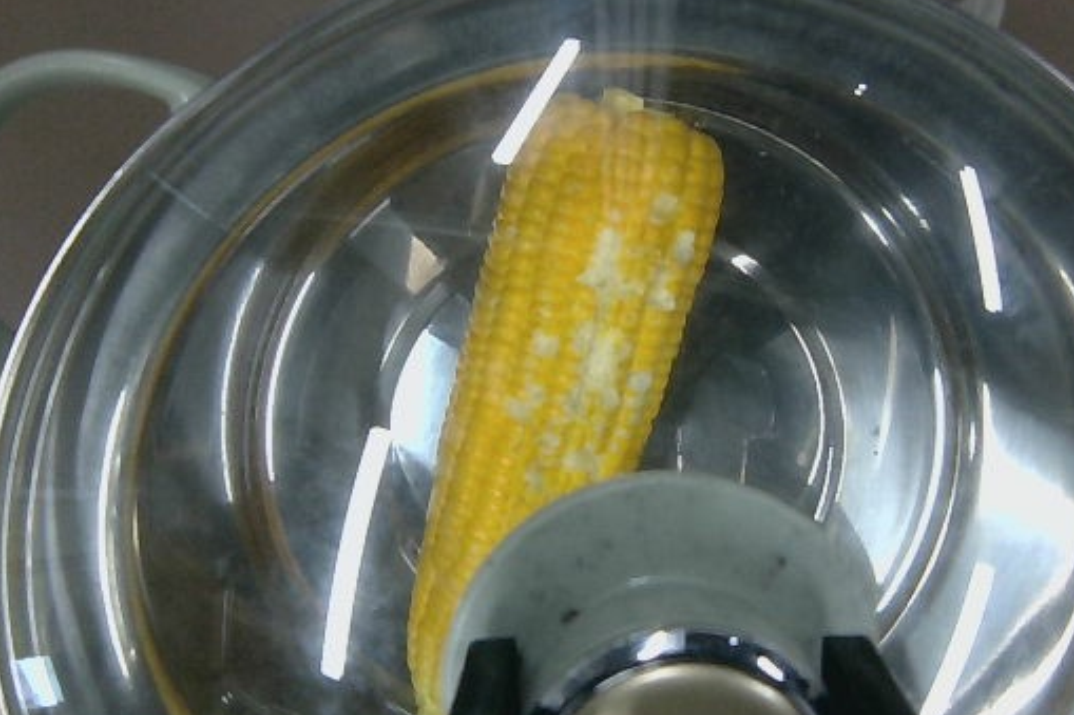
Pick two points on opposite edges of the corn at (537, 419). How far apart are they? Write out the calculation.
Real size ≈ 4.8 cm
Edges: (453, 396), (642, 448)
Apparent size = sqrt((642 - 453)^2 + (448 - 396)^2) = 196 px
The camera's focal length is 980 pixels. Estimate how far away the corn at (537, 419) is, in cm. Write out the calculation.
Depth = focal length * real size / apparent size = 980 * 4.8 / 196 = 24.0 cm
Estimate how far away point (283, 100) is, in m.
0.176
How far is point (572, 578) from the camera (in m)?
0.147
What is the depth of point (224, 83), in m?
0.170
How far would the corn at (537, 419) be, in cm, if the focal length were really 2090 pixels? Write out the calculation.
Depth = focal length * real size / apparent size = 2090 * 4.8 / 196 = 51.2 cm
